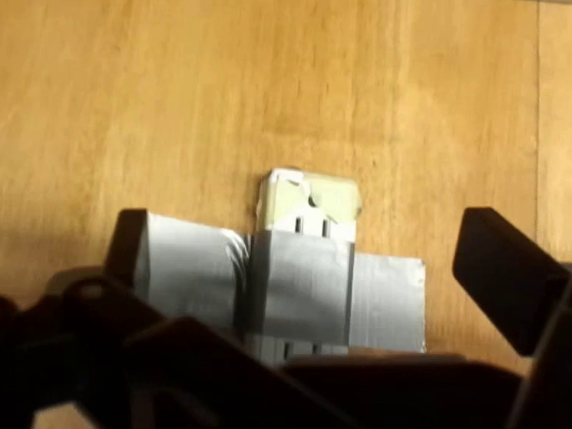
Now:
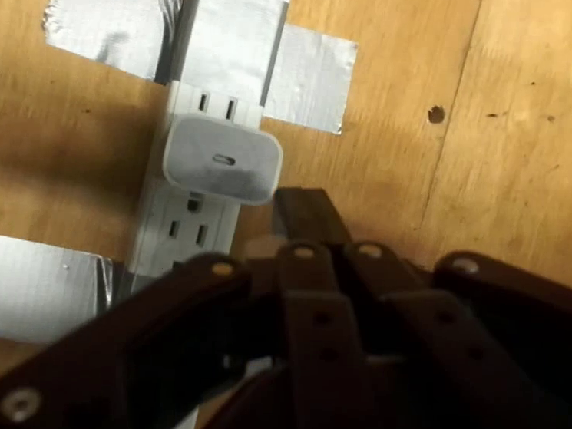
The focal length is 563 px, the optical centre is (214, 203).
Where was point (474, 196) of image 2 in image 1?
out of view
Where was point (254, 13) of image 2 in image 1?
[324, 257]
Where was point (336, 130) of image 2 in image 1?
[421, 348]
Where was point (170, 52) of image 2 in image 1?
[245, 299]
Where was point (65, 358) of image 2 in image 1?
on the gripper
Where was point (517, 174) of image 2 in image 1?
out of view
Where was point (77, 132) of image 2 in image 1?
hidden
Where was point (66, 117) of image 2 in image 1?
hidden
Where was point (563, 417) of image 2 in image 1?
on the gripper
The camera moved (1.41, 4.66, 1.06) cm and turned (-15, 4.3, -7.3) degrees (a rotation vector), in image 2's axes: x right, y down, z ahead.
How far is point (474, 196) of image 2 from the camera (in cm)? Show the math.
Match in image 1: out of view, so can't triangulate
Estimated depth: about 31.1 cm
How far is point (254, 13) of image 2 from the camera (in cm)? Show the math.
Match in image 1: (324, 257)
Lens distortion: small
With the camera's turn undone = (324, 257) rotated by (15, -4.3, 7.3) degrees = (283, 120)
Parallax in y = 120 - 13 = 107 px
Pixels from centre = 120 - 203 = -83 px
Depth = (focal length * move down - pixels from centre * move ahead) / parallax = (563 * 4.66 - (-83) * 1.06) / 107 = (2623.58 - (-87.98)) / 107 = 2711.56 / 107 = 25.3 cm
